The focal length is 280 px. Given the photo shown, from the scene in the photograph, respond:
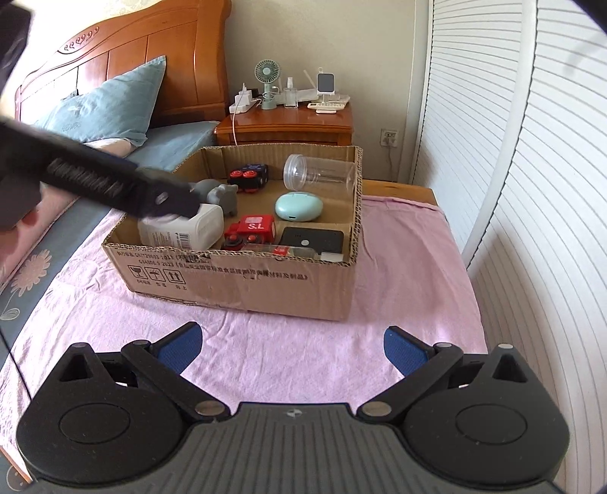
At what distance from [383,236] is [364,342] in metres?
0.15

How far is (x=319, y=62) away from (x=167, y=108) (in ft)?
2.25

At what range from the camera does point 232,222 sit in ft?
1.15

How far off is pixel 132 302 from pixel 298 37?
1.19 metres

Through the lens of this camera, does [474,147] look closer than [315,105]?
Yes

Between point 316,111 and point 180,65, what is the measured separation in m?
0.60

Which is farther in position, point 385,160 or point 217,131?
point 385,160

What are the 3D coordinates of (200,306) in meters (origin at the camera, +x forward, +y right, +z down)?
(0.275, -0.094, 0.047)

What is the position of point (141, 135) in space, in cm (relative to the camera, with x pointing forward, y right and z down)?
(86.6, -56.4, -46.4)

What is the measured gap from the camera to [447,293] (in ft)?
0.86

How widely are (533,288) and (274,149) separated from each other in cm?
47.1

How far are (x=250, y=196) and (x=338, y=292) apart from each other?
0.761 ft

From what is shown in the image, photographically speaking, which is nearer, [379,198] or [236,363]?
[236,363]

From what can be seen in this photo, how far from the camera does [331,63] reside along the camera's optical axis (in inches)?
38.80

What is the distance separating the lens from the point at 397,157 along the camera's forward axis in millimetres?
1251

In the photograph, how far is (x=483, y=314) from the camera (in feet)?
1.64

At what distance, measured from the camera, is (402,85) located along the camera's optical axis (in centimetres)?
99.9

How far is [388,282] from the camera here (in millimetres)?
286

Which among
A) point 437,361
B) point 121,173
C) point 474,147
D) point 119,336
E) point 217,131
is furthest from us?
point 217,131

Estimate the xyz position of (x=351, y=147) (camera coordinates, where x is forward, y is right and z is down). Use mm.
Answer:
(371, 83, -159)

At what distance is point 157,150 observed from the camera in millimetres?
831

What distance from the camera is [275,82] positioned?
1.01m

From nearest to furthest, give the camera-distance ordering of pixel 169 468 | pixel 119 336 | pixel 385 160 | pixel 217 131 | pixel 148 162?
pixel 169 468, pixel 119 336, pixel 148 162, pixel 217 131, pixel 385 160
